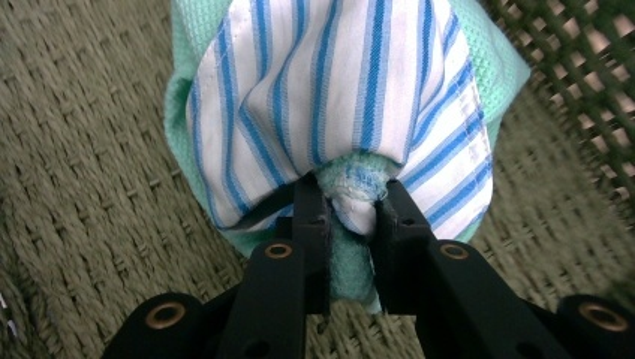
Which sits closer to the camera, pixel 574,17 or pixel 384,169, in this frame?
pixel 384,169

Which sits closer to the camera, pixel 354,175 or pixel 614,175, in this frame?
pixel 354,175

Which sits closer to the camera, pixel 226,102 or pixel 598,255, in this frame?
pixel 226,102

So how far away from us is pixel 592,142 in this picture?
157mm

If I drew a straight line from pixel 574,17 to pixel 384,169, how long would it be?
124mm

For the log: distance between pixel 226,102 and pixel 354,175?
43mm

